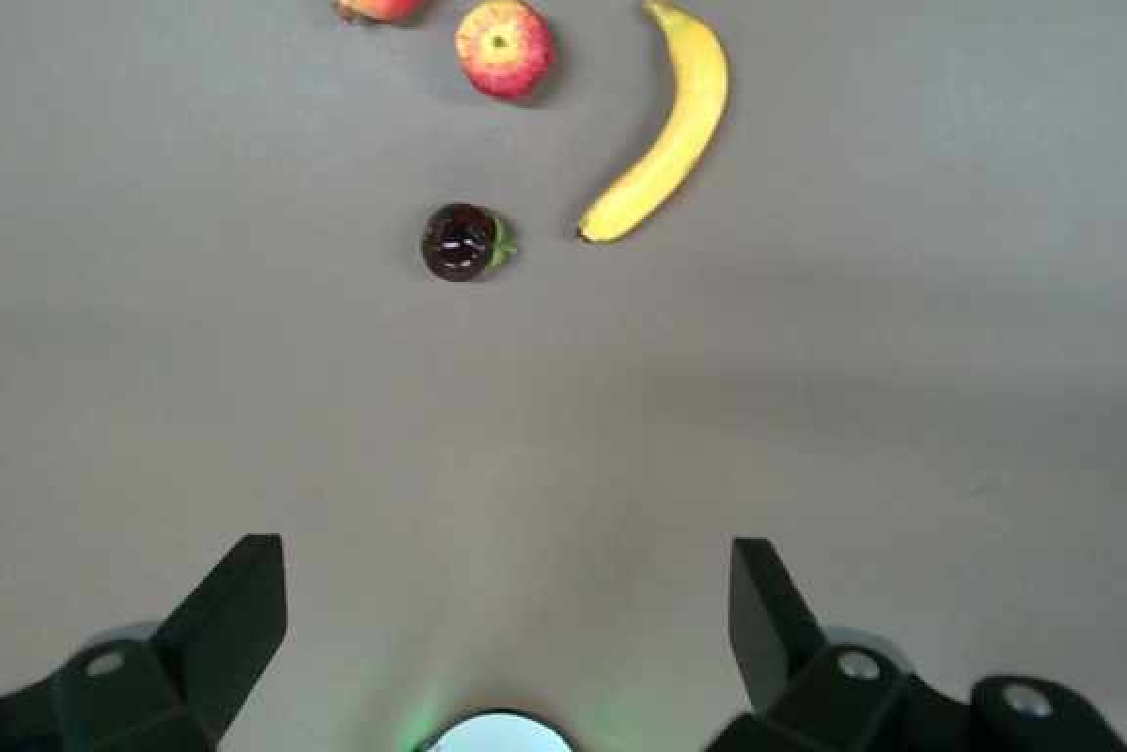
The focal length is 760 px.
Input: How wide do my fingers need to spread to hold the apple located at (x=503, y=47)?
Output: 6.9cm.
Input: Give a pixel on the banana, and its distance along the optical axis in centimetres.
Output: (x=670, y=128), 56.6cm
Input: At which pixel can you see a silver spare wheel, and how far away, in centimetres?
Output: Not in this picture.
